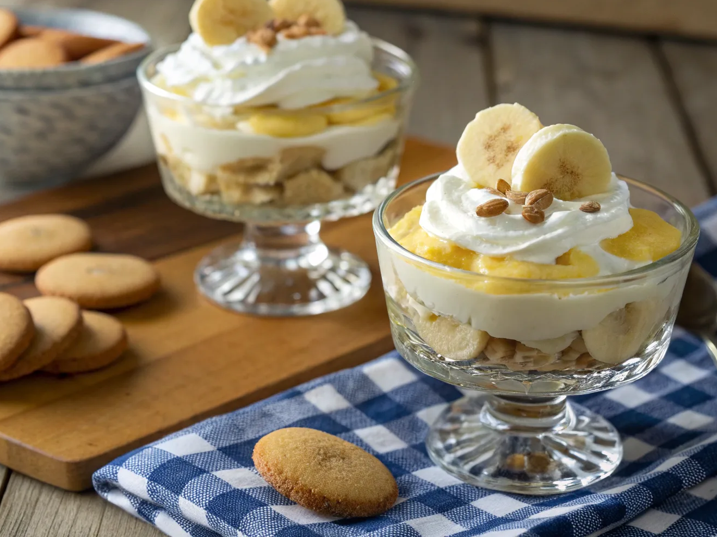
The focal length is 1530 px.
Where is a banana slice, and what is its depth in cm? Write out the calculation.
Pixel: (563, 163)
Edge pixels: (514, 162), (611, 164)
Size in pixels = sqrt((611 - 514)^2 + (164 - 162)^2) = 97 px
True size: about 3.1 cm
Depth = focal length * true size / size in pixels = 1530 * 3.1 / 97 = 48.9 cm
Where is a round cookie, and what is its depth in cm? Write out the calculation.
Pixel: (325, 473)
Edge pixels: (255, 446), (395, 498)
Size in pixels = sqrt((395 - 255)^2 + (498 - 446)^2) = 149 px
True size: about 4.9 cm
Depth = focal length * true size / size in pixels = 1530 * 4.9 / 149 = 50.3 cm
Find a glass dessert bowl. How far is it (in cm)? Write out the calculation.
Pixel: (530, 298)
Edge pixels: (524, 491), (533, 117)
Size in pixels = sqrt((533 - 524)^2 + (491 - 117)^2) = 374 px
True size: about 12.0 cm
Depth = focal length * true size / size in pixels = 1530 * 12.0 / 374 = 49.1 cm
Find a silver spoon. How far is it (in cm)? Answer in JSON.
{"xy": [706, 326], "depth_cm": 60.3}
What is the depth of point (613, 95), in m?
0.951
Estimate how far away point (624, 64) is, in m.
1.015
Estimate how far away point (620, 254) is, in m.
0.489
